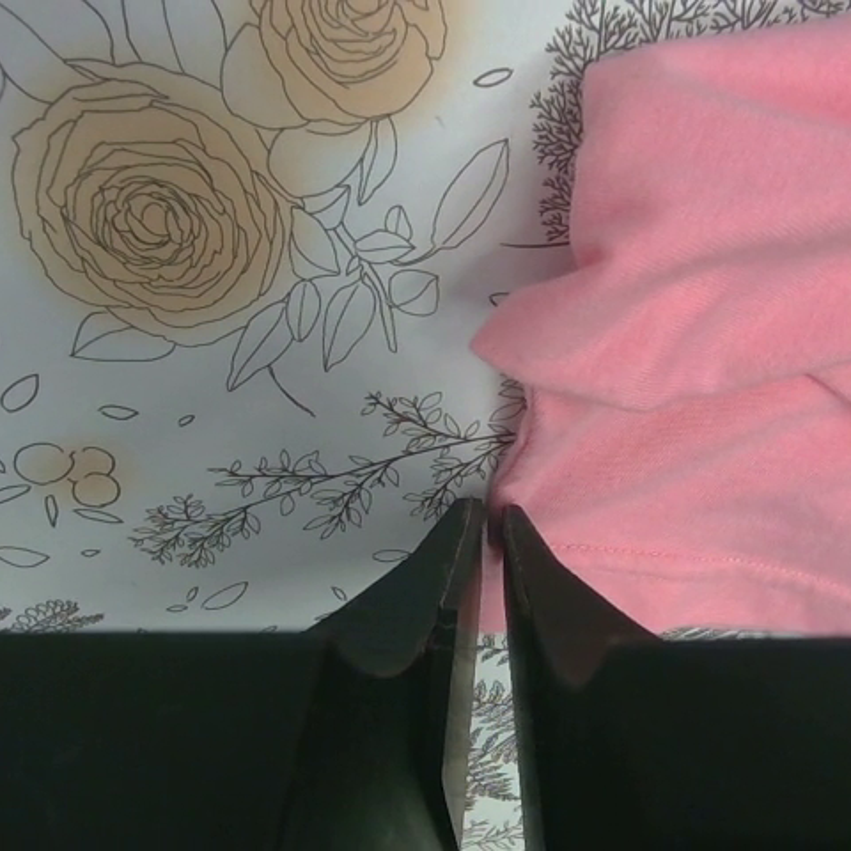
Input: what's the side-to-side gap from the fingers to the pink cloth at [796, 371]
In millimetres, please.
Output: Right: 57 mm.
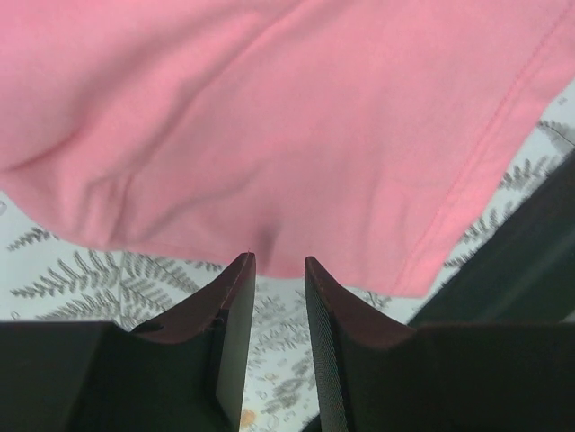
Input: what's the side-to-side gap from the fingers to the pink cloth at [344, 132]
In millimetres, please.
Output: Right: 30 mm.
